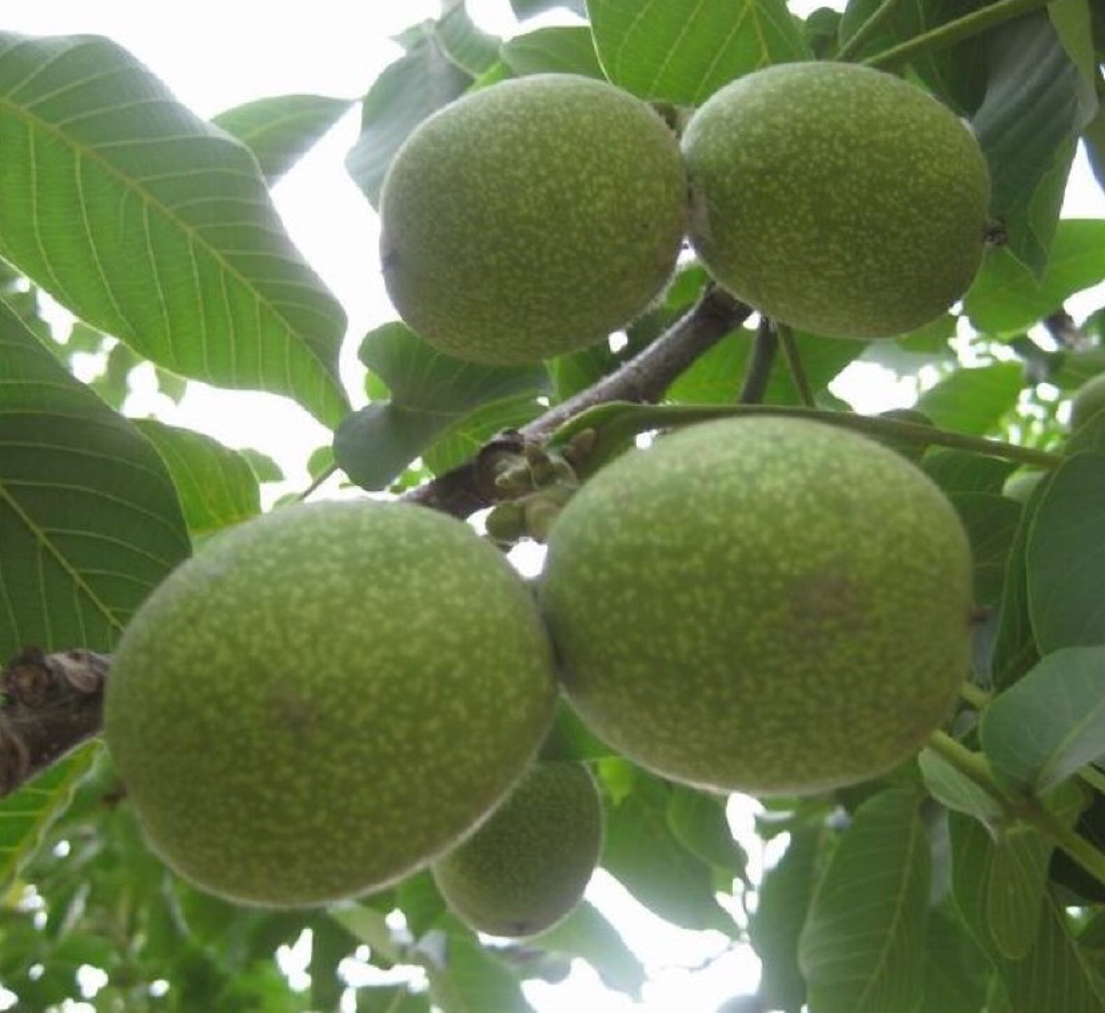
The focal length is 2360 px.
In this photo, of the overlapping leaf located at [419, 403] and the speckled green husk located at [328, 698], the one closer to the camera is the speckled green husk.
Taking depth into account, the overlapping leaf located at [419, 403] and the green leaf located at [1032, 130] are 0.11 meters apart.
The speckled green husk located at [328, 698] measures 0.05 meters across.
